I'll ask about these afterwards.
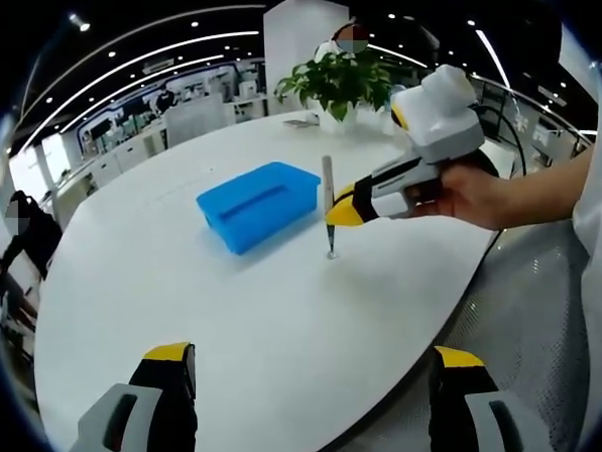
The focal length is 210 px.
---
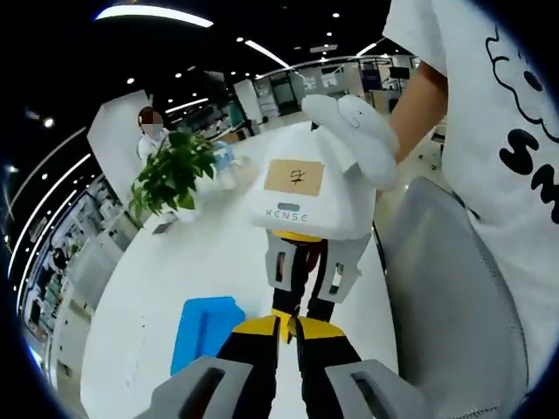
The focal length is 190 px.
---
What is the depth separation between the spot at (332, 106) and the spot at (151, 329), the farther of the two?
26.5 cm
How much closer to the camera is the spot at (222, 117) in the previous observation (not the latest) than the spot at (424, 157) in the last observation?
77.4 cm
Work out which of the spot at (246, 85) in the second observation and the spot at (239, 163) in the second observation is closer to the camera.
the spot at (239, 163) in the second observation
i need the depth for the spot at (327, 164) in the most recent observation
7.0 cm
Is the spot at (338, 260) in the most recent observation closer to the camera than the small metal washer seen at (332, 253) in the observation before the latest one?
yep
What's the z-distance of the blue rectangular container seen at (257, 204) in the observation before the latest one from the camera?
37.2 cm
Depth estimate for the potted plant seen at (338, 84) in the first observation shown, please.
50.3 cm
